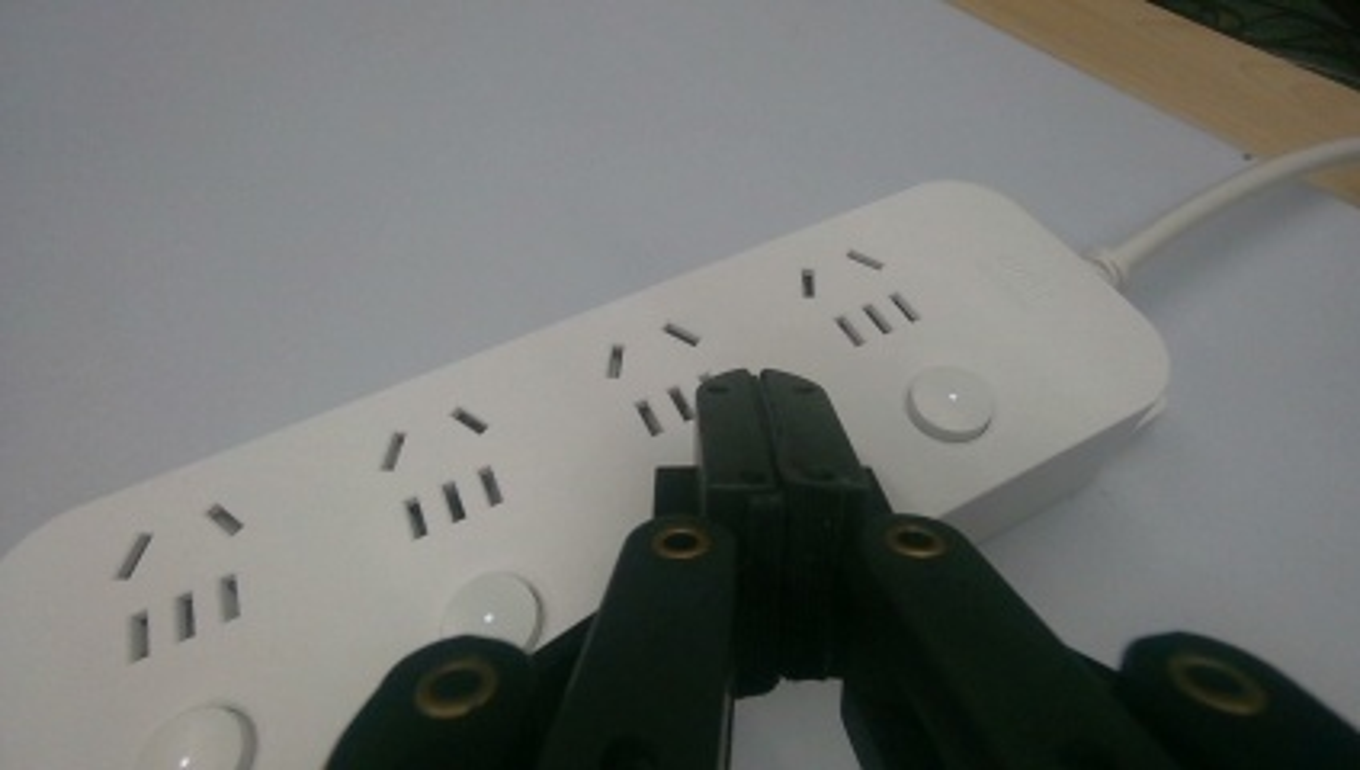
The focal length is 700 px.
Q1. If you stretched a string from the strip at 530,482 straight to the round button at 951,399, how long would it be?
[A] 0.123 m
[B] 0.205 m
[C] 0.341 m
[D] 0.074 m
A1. [D]

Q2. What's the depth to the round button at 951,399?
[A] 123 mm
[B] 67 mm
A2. [A]

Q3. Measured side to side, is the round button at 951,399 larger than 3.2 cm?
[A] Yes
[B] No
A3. [B]

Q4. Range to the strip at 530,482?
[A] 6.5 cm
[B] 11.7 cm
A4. [B]

